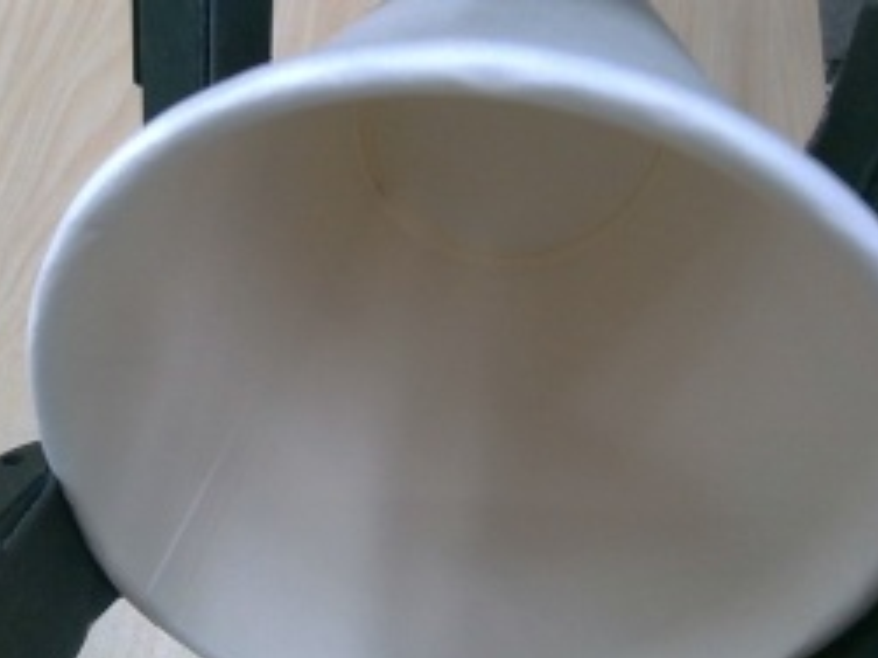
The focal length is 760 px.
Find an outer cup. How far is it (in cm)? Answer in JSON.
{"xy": [498, 400], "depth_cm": 12.1}
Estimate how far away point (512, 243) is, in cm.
14.4
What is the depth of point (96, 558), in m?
0.089
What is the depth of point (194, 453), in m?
0.094
